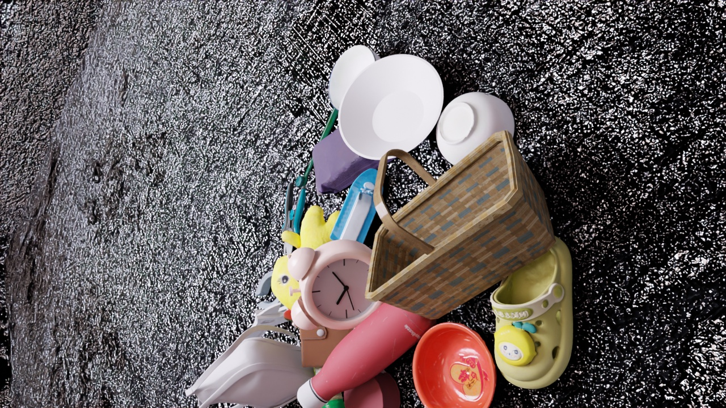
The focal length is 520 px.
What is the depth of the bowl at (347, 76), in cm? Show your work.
Opposite edges: (372, 50), (330, 103)
Physical size across the line of sight ≈ 11.7 cm
Size in the image = √((372 − 330)² + (103 − 50)²) = 68 px
Distance from the camera = focal length × physical size / size in the image = 520 × 11.7 / 68 = 89.5 cm
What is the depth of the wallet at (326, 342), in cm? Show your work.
Opposite edges: (299, 330), (350, 330)
Physical size across the line of sight ≈ 8.4 cm
Size in the image = 350 − 299 = 51 px
Distance from the camera = focal length × physical size / size in the image = 520 × 8.4 / 51 = 85.6 cm
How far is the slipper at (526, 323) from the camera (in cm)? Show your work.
Opposite edges: (556, 238), (558, 378)
Physical size across the line of sight ≈ 16.8 cm
Size in the image = √((558 − 556)² + (378 − 238)²) = 140 px
Distance from the camera = focal length × physical size / size in the image = 520 × 16.8 / 140 = 62.4 cm
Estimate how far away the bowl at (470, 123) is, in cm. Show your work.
Opposite edges: (437, 143), (509, 107)
Physical size across the line of sight ≈ 11.5 cm
Size in the image = √((509 − 437)² + (143 − 107)²) = 80 px
Distance from the camera = focal length × physical size / size in the image = 520 × 11.5 / 80 = 74.8 cm
